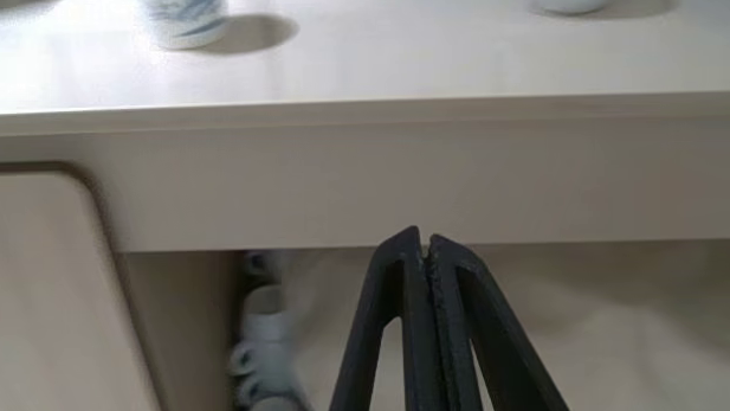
Q1. What's the 3D distance the spot at pixel <510, 21> to the spot at pixel <271, 158>?
A1. 7.7 inches.

Q2. Range to the spot at pixel <637, 378>?
A2. 27.9 inches.

Q3. In this picture, how far from the camera is the spot at pixel <510, 21>?
A3. 21.4 inches.

Q4. Less than 8 inches between the lens and the spot at pixel <98, 235>?
A4. No.

Q5. From the viewpoint of this shot, is the spot at pixel <174, 241> under 30 inches away?
A5. Yes.

